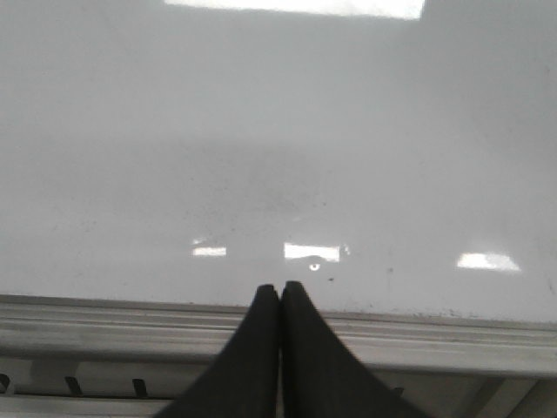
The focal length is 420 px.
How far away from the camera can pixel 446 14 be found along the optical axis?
202 millimetres

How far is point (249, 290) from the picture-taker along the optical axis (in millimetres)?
181

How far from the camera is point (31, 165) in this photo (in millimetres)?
175

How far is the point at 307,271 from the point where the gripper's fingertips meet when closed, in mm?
69

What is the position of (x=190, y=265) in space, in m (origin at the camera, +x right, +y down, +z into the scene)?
(-0.039, 0.028, 0.180)

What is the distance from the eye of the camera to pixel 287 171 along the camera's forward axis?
7.41 inches

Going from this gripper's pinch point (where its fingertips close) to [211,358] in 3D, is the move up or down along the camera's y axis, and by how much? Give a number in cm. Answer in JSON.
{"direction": "down", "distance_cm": 3.2}

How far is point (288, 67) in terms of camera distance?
0.626 ft

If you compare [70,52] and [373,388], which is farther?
[70,52]

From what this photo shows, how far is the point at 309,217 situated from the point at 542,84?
130mm

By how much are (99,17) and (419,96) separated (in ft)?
0.474

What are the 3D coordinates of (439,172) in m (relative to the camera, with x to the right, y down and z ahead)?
(0.073, -0.012, 0.196)

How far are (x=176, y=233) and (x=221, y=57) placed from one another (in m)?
0.079

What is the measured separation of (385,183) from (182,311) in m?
0.104

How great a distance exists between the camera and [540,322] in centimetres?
18.7

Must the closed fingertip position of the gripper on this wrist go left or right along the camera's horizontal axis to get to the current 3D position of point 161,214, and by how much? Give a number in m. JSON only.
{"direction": "left", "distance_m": 0.052}

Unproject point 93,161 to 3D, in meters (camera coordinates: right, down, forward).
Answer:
(-0.078, -0.016, 0.178)

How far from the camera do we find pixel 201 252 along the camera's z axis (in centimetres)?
18.2

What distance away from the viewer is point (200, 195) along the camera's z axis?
0.601ft

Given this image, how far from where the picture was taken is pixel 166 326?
0.172 meters

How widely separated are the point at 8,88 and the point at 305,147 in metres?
0.125

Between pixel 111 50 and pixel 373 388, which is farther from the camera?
pixel 111 50

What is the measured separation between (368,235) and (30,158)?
146mm

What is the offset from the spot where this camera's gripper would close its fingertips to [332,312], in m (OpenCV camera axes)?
(0.021, 0.016, 0.064)
